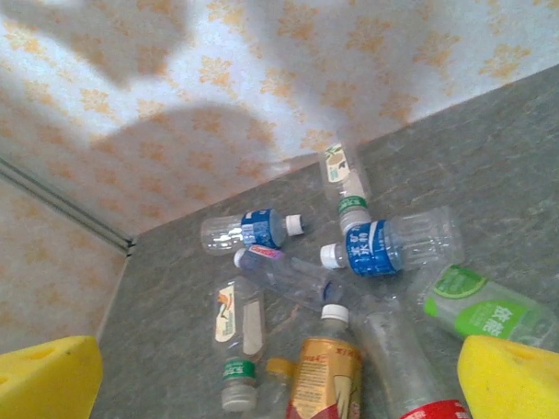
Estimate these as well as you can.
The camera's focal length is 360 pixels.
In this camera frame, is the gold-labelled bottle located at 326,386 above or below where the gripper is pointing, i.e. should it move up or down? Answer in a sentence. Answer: The answer is down.
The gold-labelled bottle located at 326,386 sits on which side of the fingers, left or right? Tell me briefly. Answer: From what I can see, right.
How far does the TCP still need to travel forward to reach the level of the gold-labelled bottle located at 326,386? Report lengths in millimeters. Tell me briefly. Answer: 167 mm in the pointing direction.
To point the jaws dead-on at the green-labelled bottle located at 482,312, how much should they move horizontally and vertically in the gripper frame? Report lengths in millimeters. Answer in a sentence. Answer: Shift 173 mm right and 134 mm down.
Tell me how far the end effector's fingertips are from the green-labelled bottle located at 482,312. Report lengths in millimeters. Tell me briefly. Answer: roughly 277 mm
